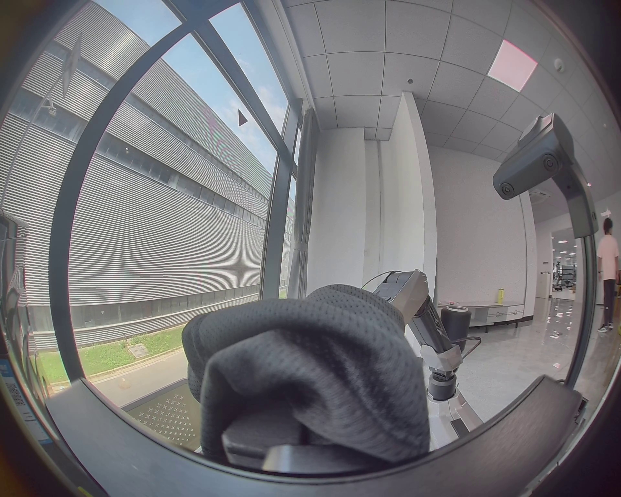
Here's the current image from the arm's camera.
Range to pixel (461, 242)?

2.06 m

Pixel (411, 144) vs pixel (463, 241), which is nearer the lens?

pixel (411, 144)

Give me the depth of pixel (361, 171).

2.11 m

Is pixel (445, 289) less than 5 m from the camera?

yes

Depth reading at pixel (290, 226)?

1.89 m

